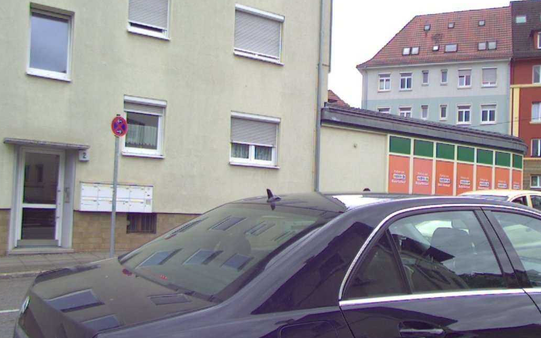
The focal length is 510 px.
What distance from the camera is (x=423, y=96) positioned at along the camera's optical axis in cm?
5137

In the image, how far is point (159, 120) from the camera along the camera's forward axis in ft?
43.3

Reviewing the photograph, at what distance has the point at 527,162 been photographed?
4758 cm

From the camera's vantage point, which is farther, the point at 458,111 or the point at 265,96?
the point at 458,111

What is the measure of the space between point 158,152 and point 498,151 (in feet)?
47.1

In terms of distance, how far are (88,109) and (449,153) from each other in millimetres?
13029

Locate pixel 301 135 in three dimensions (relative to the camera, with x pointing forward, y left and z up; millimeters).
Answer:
(15468, -935, 963)

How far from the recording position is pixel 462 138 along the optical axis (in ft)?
65.1

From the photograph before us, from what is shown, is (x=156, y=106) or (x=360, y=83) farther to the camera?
(x=360, y=83)

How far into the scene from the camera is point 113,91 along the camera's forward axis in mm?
12453

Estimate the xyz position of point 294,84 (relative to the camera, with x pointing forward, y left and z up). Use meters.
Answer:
(15.38, -0.70, 2.41)

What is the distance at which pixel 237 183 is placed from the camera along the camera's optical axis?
14246 millimetres

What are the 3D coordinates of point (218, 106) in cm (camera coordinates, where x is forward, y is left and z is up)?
(1395, 140, 162)

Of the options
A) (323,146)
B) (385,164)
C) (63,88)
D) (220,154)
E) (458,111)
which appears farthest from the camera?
(458,111)

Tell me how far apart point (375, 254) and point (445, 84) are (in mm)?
50665

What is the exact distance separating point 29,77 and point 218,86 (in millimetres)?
4686

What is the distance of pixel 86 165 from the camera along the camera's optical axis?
12091 mm

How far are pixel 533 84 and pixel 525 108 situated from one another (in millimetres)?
2214

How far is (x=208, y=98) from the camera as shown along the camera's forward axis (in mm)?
13821

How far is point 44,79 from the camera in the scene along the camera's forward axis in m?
11.6

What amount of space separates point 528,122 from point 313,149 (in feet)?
129

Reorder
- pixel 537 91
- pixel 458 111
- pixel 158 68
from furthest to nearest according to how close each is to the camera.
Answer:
pixel 458 111, pixel 537 91, pixel 158 68

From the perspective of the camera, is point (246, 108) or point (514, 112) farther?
point (514, 112)
